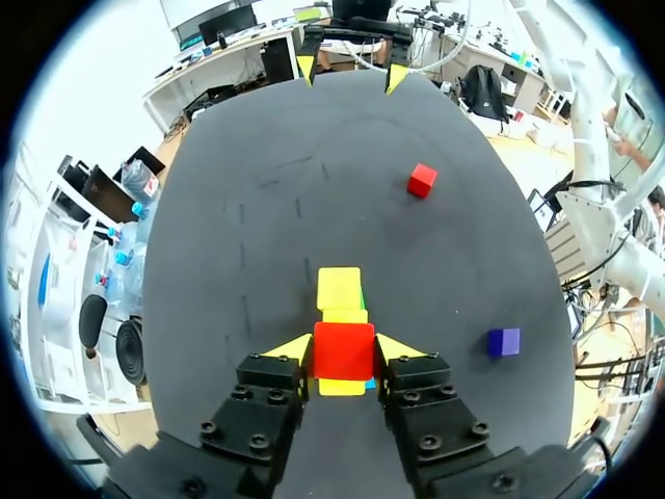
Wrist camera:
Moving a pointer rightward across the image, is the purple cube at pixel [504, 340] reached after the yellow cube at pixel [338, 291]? yes
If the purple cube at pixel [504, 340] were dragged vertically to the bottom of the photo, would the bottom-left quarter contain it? no
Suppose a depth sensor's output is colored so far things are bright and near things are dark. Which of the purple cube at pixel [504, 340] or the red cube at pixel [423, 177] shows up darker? the purple cube
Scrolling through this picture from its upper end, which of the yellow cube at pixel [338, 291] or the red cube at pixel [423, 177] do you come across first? the red cube
